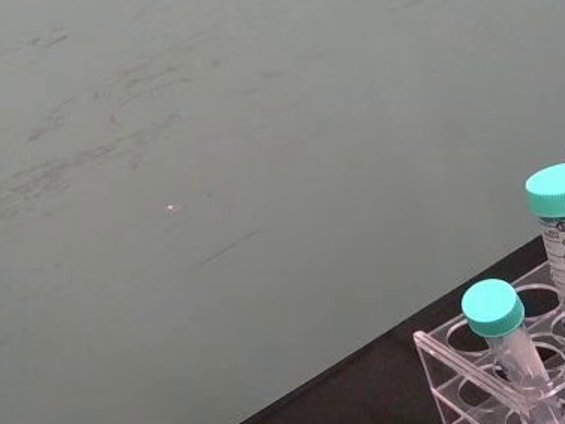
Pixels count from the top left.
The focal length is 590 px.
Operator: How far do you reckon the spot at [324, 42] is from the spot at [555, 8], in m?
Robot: 0.380 m.
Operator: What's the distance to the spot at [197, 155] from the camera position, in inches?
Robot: 29.1 in.
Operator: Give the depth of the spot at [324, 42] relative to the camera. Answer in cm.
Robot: 77.8 cm.
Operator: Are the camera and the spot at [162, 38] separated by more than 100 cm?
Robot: No.
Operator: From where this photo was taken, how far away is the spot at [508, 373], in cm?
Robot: 35.7 cm.
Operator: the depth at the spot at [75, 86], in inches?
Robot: 26.3 in.
